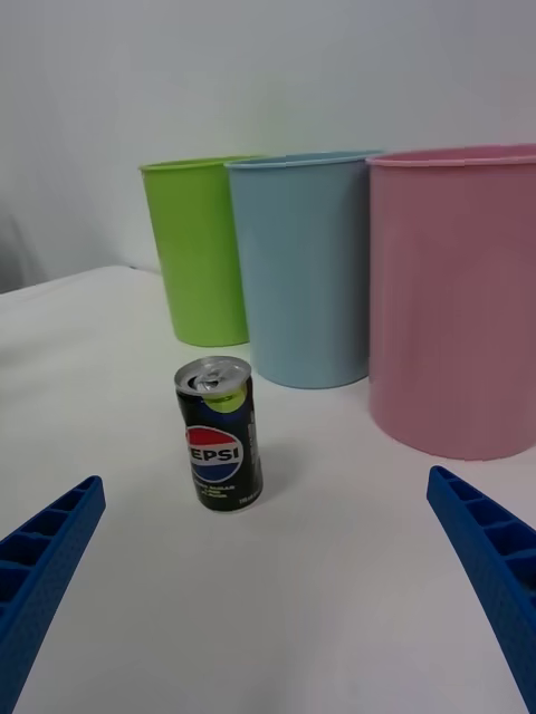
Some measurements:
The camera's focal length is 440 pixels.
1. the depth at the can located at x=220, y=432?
11.2 inches
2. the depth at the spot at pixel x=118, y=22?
27.7 inches
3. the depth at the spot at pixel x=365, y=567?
10.6 inches
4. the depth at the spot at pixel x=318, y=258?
15.6 inches
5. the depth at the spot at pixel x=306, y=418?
16.4 inches
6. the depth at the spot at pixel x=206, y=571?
10.9 inches
